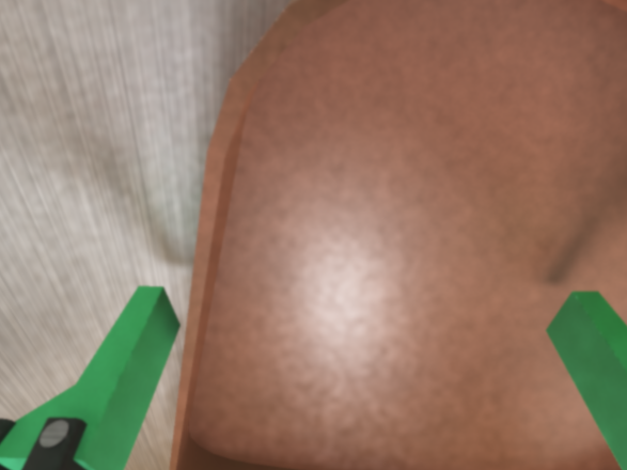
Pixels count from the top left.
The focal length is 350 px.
How far is the tray at (424, 232) from where the picture was taken? [millimetres] Format: JSON
Answer: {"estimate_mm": 95}
How far is the spot at pixel (75, 233) from where the picture was taken? [millimetres] Format: JSON
Answer: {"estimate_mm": 106}
How far is the spot at pixel (452, 149) from where the picture was taken? [millimetres] Format: JSON
Answer: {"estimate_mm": 79}
How far is the spot at pixel (469, 149) from where the picture was taken? [millimetres] Format: JSON
Answer: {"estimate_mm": 79}
How far is the spot at pixel (186, 238) from where the picture was taken? [millimetres] Format: JSON
Answer: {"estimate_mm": 105}
How far is the spot at pixel (486, 17) from where the picture was taken? [millimetres] Format: JSON
Answer: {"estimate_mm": 62}
Looking at this photo, what's the depth of the spot at pixel (532, 241)? [millimetres] Format: JSON
Answer: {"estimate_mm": 96}
For the log: distance between the spot at pixel (75, 233) and the tray at (424, 232)? [millimetres] Format: JSON
Answer: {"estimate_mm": 100}
